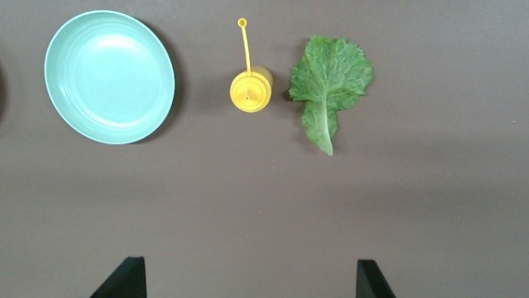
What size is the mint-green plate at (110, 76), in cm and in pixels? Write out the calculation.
Physical size ≈ 19.9 cm
Opposite edges: (60, 27), (158, 126)
Apparent size = √((158 - 60)² + (126 - 27)²) = 139 px
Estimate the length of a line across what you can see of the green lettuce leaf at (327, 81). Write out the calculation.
Physical size ≈ 13.8 cm
Opposite edges: (304, 125), (349, 43)
Apparent size = √((349 - 304)² + (125 - 43)²) = 94 px
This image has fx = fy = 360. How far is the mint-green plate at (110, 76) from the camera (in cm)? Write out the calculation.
Depth = focal length × physical size / apparent size = 360 × 19.9 / 139 = 51.5 cm
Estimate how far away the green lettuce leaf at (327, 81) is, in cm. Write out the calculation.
Depth = focal length × physical size / apparent size = 360 × 13.8 / 94 = 52.9 cm
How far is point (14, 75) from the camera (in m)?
0.57
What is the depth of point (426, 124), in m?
0.56
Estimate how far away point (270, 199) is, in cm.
60.0
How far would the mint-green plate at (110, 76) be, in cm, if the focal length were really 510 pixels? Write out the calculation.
Depth = focal length × physical size / apparent size = 510 × 19.9 / 139 = 73.0 cm
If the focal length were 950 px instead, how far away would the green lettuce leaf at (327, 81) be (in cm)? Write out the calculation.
Depth = focal length × physical size / apparent size = 950 × 13.8 / 94 = 139.5 cm
